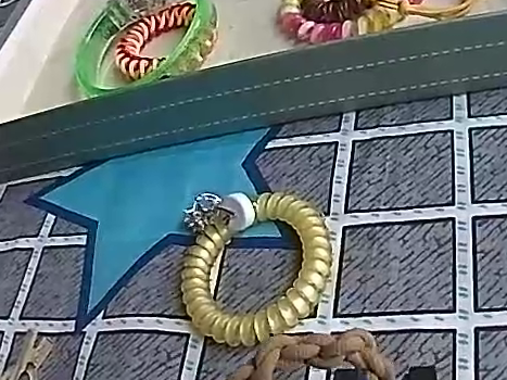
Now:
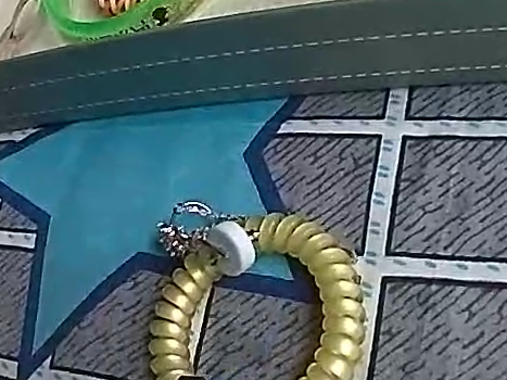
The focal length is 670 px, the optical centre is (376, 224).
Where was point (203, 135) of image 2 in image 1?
[210, 156]
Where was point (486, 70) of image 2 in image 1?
[408, 90]
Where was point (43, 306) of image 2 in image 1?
[95, 280]
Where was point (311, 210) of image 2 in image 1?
[291, 191]
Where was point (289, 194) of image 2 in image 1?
[275, 185]
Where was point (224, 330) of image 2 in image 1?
[234, 274]
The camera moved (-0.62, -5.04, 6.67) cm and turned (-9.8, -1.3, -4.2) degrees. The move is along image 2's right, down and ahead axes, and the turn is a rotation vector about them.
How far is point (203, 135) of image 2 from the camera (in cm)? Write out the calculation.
In image 1: (210, 156)
Lens distortion: small
Corrected for the turn = (210, 156) rotated by (9.8, 1.3, 4.2) degrees = (231, 26)
Disparity in y = 26 - 135 = -109 px
Pixels from centre = 26 - 224 = -198 px
Depth = (focal length * move down - pixels from centre * move ahead) / disparity = (670 * (-5.04) - (-198) * 6.67) / (-109) = (-3376.8 - (-1320.66)) / (-109) = -2056.14 / (-109) = 18.9 cm
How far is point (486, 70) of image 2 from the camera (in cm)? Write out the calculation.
In image 1: (408, 90)
Lens distortion: small
Corrected for the turn = (408, 90) rotated by (9.8, 1.3, 4.2) degrees = (440, -31)
Disparity in y = -31 - 70 = -101 px
Pixels from centre = -31 - 224 = -255 px
Depth = (focal length * move down - pixels from centre * move ahead) / disparity = (670 * (-5.04) - (-255) * 6.67) / (-101) = (-3376.8 - (-1700.85)) / (-101) = -1675.95 / (-101) = 16.6 cm
